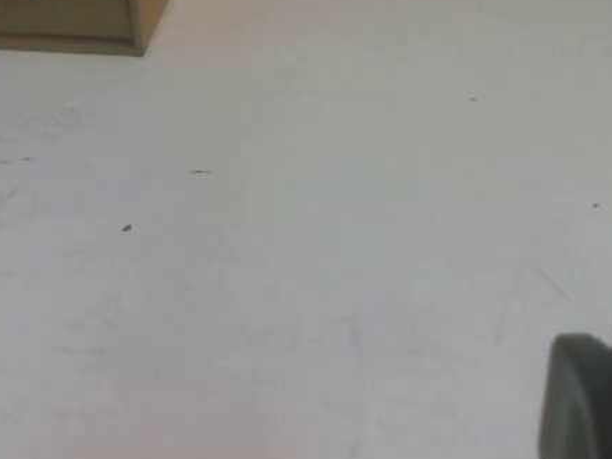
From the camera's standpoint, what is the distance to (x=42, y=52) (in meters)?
0.457

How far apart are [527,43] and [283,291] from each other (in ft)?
0.755

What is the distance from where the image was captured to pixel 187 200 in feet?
1.179

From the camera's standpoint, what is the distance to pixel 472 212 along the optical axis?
1.156 ft

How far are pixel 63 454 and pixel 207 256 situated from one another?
99mm

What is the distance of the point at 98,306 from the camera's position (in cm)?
31.1

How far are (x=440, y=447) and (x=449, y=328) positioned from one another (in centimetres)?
5.1

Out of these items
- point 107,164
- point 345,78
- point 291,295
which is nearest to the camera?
point 291,295

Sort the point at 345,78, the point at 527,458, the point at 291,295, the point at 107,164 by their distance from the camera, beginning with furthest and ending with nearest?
the point at 345,78
the point at 107,164
the point at 291,295
the point at 527,458

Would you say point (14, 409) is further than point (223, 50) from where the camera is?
No

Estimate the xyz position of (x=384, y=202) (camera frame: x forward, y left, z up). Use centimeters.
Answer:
(35.8, -3.3, 1.2)

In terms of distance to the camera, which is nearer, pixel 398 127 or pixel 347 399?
pixel 347 399

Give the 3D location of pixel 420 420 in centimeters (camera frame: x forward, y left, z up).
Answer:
(27.2, -3.7, -6.2)

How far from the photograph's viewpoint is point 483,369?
0.288 meters

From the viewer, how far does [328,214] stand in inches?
13.83

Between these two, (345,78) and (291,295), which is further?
(345,78)

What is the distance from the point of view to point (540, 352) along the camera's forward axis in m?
0.294

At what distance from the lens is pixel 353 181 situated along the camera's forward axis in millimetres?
369

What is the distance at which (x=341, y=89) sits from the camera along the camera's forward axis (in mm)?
427

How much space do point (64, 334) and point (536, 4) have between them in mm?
340

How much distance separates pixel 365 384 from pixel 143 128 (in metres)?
0.184

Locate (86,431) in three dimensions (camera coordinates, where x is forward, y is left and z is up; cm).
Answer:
(26.9, 7.0, -6.5)

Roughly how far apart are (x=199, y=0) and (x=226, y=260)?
23.4cm
